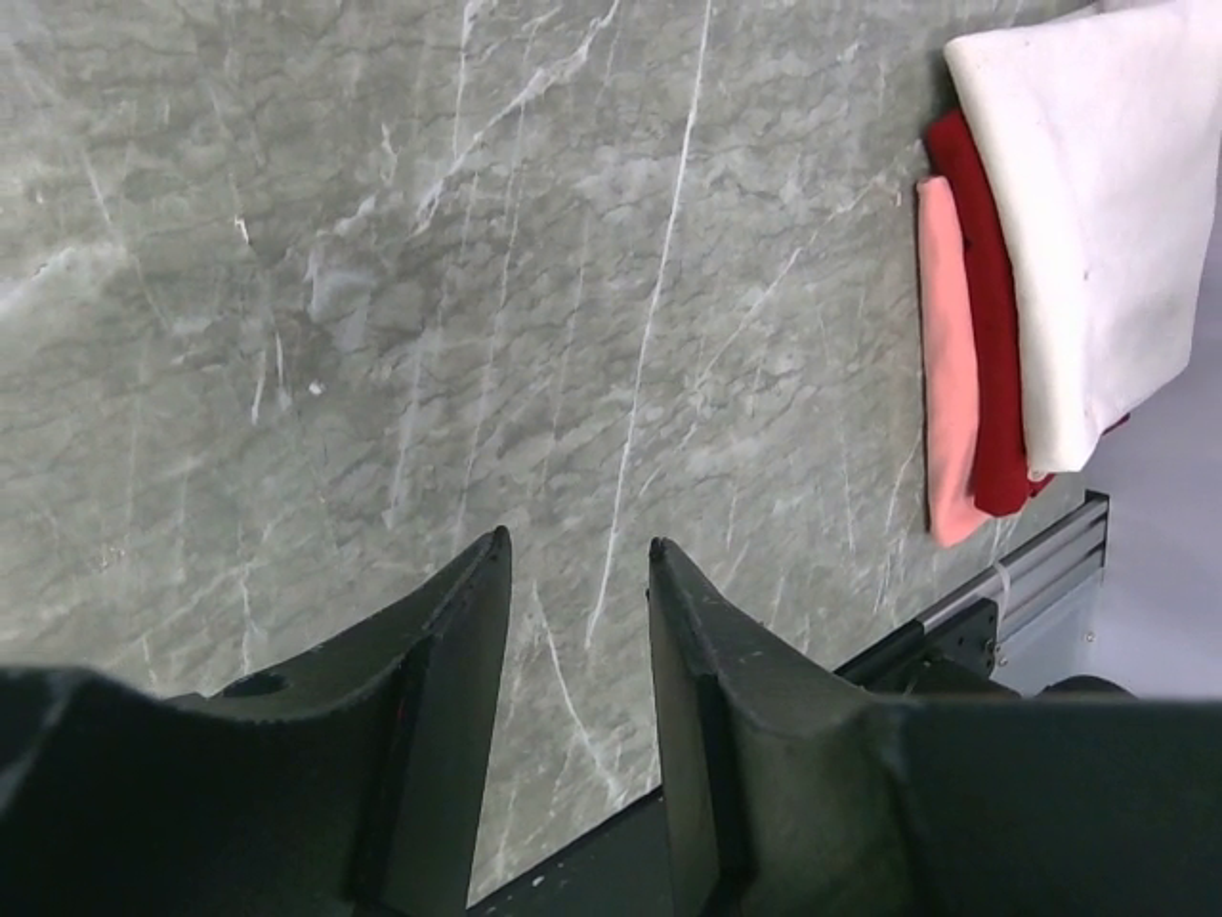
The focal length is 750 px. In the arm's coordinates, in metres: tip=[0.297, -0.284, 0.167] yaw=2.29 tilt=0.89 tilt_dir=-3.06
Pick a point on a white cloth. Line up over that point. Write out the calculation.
White cloth: at (1093, 113)
Spot straight below the gripper: (345, 442)
Error right in the image ~ 0.396 m
Error up in the image ~ 0.157 m
Image right, in the arm's axes = (cos(yaw), sin(yaw)) = (cos(2.29), sin(2.29)) = (-0.659, 0.752)
Image up, in the arm's axes = (-sin(yaw), cos(yaw)) = (-0.752, -0.659)
Move = error right * image right + error up * image up = 0.396 * (-0.659, 0.752) + 0.157 * (-0.752, -0.659) = (-0.379, 0.194) m
Goal = tip + move = (0.297, -0.284) + (-0.379, 0.194) = (-0.082, -0.090) m
Length of the move = sqrt((-0.379)**2 + 0.194**2) = 0.426 m
Lined up to begin with (within 0.02 m)? 0.426 >= 0.02, so no
